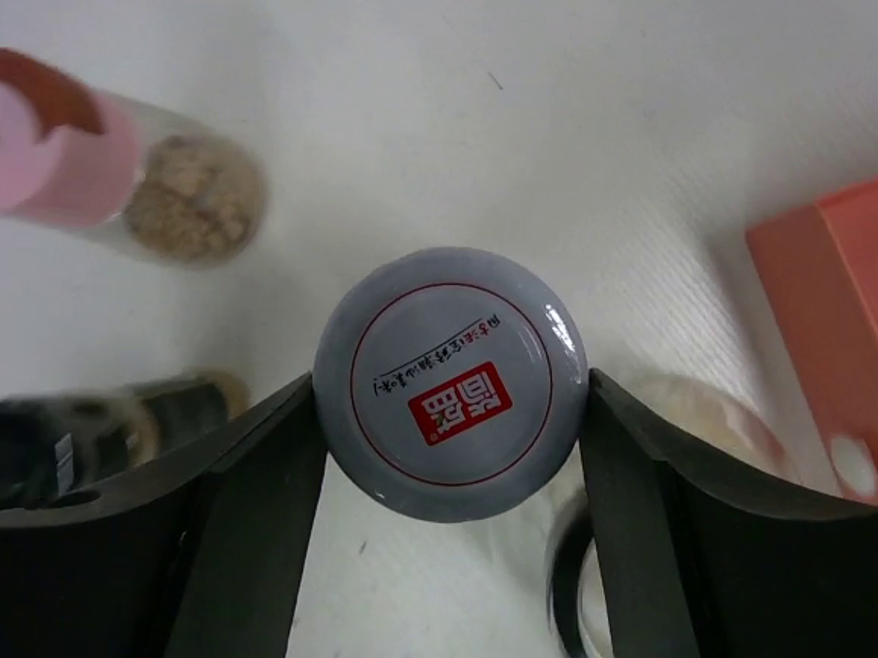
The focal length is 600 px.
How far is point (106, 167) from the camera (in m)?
0.178
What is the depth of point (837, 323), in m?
0.196
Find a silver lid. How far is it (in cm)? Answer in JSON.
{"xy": [451, 376], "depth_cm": 13.0}
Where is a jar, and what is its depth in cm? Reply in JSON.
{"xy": [120, 172], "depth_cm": 18.4}
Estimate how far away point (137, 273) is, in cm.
27.2
